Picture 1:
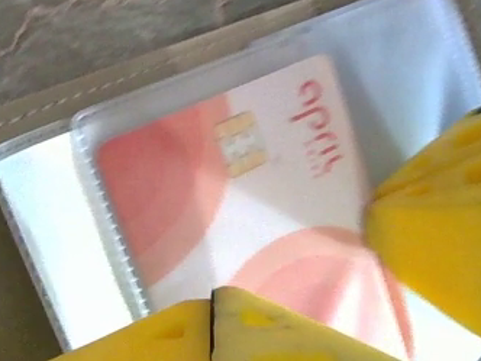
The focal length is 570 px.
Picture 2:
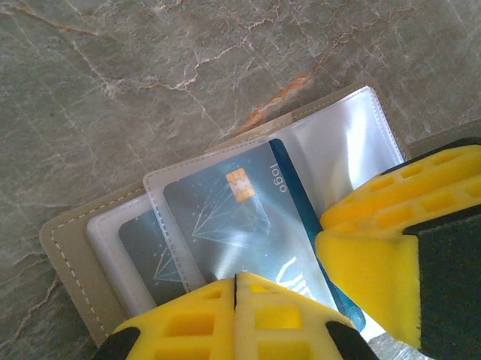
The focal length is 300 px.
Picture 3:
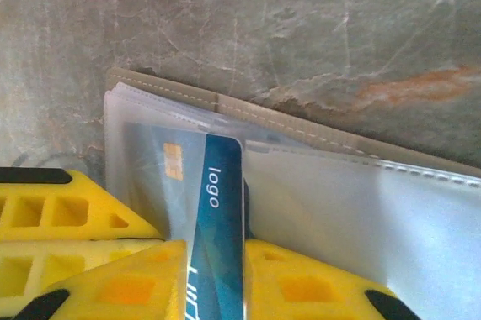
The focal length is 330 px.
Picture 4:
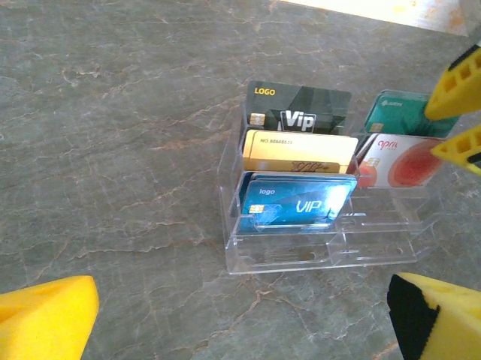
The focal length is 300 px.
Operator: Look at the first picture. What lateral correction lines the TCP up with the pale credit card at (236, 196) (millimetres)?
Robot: right: 3 millimetres
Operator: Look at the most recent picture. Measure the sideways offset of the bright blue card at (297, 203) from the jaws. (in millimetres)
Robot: right: 44 millimetres
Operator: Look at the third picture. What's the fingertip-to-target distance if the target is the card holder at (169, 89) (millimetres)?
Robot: 59 millimetres
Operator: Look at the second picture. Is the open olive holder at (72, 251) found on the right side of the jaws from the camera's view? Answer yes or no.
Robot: no
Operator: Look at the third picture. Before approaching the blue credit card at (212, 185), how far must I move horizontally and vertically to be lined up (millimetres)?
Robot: left: 1 millimetre, up: 17 millimetres
